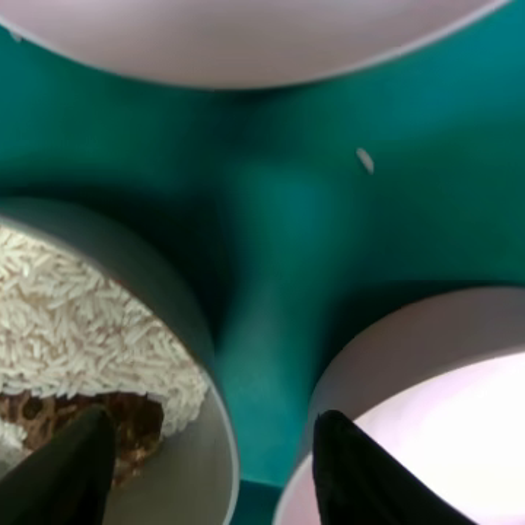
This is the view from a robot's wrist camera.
Moving straight along its axis, the tool tip reaches the level of the pale plate at (222, 44) after 0.046 meters.
